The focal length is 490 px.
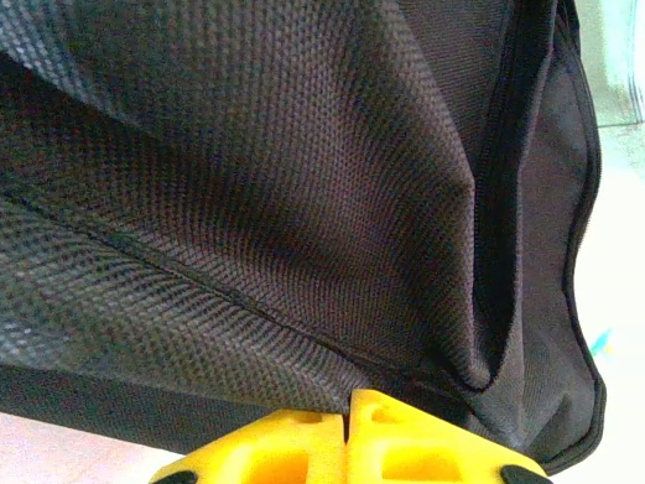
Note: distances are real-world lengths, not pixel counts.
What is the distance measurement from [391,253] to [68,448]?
13.6cm

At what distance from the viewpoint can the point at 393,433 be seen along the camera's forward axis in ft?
0.238

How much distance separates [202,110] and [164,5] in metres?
0.014

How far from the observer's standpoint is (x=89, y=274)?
0.063 m

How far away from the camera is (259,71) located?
68mm

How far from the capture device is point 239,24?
0.210ft

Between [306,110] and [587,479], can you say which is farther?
[587,479]

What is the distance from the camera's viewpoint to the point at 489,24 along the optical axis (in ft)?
0.678

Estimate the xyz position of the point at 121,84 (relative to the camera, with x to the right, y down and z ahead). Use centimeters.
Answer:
(-2.6, -2.1, 6.4)

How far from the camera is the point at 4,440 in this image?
0.508 feet

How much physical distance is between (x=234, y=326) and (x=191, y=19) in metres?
0.043

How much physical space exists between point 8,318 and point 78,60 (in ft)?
0.106

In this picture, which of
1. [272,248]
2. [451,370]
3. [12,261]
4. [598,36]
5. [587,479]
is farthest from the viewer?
[587,479]

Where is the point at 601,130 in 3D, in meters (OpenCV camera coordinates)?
(0.252, -0.101, 0.427)

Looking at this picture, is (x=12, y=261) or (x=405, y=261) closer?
(x=12, y=261)

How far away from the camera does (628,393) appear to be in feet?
2.254

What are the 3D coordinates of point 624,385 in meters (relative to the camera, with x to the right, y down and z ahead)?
(0.441, 0.210, 0.690)

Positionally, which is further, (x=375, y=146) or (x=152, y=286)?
(x=375, y=146)

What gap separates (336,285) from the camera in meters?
0.102

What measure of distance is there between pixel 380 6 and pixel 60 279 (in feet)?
0.199

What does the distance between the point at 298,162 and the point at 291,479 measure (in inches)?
1.94

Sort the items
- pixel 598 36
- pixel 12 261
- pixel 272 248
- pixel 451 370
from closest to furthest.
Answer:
pixel 12 261 → pixel 272 248 → pixel 451 370 → pixel 598 36

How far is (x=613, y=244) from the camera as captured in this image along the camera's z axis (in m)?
0.632
